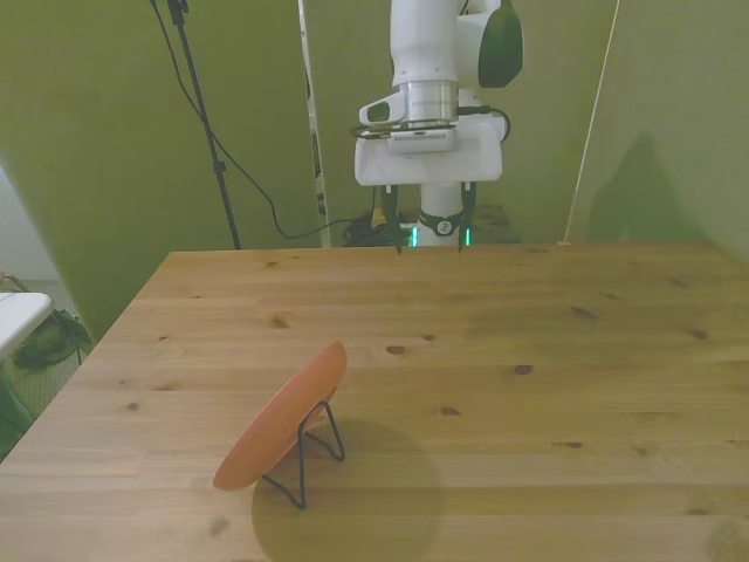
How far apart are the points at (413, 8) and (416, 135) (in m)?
0.143
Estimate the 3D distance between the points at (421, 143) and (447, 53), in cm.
11.1
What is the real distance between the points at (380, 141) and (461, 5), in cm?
33.1
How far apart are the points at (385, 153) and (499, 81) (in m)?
0.192
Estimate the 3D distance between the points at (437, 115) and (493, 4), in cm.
22.2
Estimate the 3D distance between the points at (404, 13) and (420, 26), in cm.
2.7
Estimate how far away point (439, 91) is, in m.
0.564
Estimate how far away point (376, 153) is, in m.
0.623
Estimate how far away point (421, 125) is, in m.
0.588
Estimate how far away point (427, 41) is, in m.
0.548
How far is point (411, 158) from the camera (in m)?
0.614
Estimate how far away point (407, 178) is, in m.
0.623
